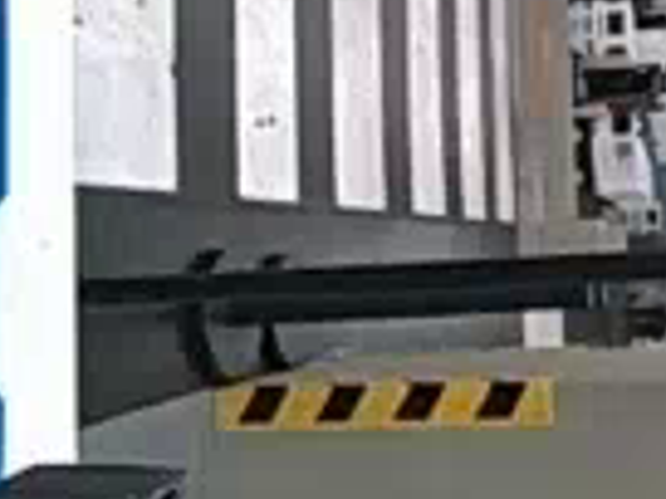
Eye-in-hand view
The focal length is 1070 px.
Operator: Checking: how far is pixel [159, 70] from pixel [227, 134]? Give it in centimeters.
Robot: approx 34.2 centimeters
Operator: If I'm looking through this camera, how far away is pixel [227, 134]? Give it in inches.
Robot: Roughly 107.0 inches.
